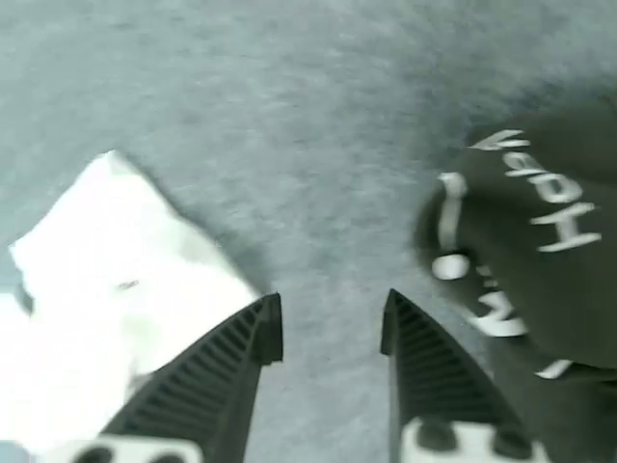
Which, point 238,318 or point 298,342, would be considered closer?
point 238,318

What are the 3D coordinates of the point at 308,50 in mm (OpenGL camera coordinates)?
(1, 111, -266)

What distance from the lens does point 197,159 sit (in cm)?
28.0

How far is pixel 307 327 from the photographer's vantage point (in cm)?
26.9

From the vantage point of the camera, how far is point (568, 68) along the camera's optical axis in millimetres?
241

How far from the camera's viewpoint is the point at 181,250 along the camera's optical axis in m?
0.25

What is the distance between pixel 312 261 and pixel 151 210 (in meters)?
0.10

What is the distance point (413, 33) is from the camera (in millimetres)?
256

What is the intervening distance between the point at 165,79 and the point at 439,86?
17.2 cm

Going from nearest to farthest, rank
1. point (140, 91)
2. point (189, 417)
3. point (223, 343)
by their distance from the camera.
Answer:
point (189, 417) → point (223, 343) → point (140, 91)

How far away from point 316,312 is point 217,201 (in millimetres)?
94

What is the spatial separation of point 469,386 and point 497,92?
208 millimetres

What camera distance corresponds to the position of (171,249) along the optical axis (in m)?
0.24

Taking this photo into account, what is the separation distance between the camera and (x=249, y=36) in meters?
0.27

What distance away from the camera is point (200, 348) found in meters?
0.11

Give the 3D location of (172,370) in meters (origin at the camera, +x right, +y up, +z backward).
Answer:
(-0.030, -0.031, -0.097)

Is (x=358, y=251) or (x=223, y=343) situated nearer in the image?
(x=223, y=343)

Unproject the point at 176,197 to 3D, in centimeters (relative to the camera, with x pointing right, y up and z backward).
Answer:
(-8.4, 2.3, -28.3)

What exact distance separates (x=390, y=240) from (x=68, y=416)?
0.20 meters

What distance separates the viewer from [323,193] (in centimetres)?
26.5

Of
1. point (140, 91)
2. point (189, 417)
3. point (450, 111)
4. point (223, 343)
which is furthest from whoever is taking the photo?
point (140, 91)

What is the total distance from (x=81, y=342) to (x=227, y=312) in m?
0.08
